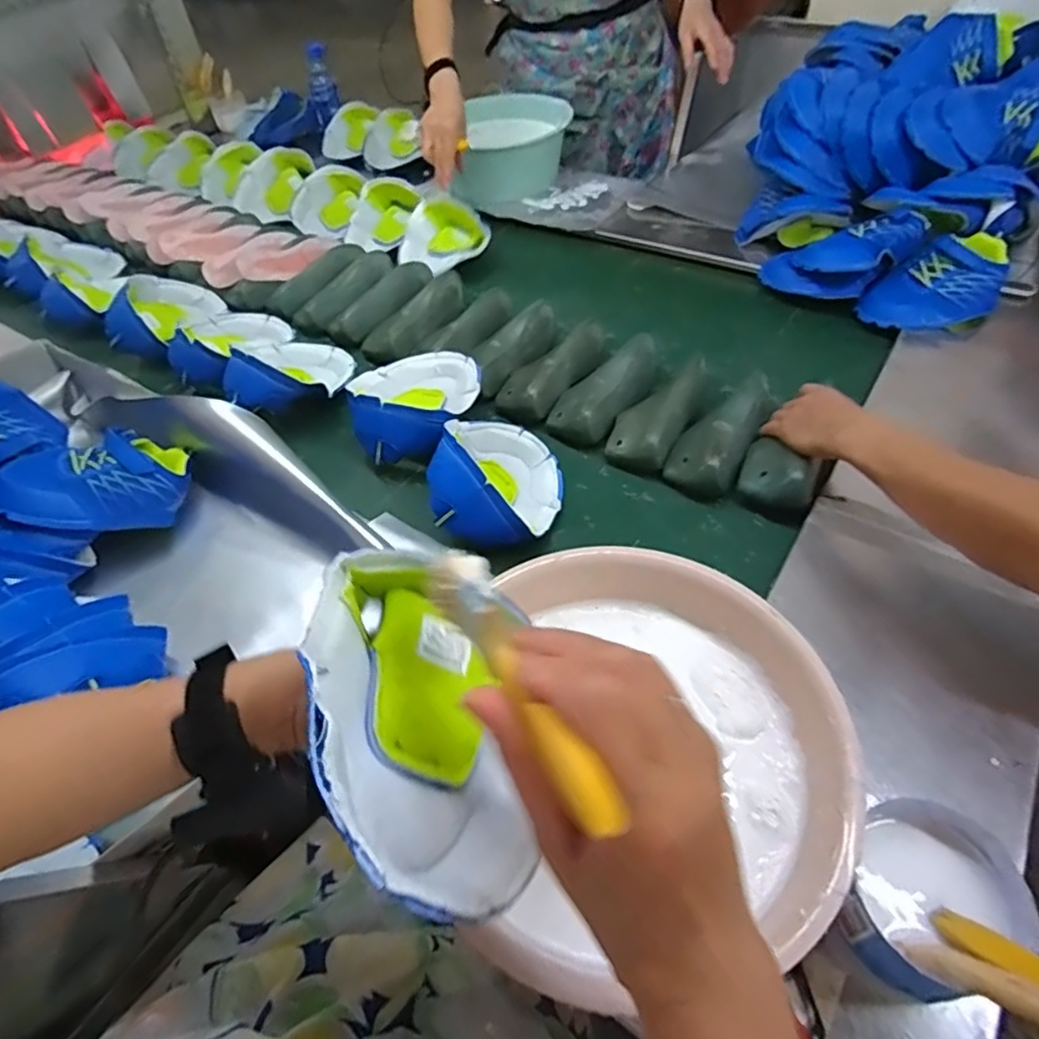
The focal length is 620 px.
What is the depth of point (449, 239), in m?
1.146
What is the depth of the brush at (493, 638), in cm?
23.8
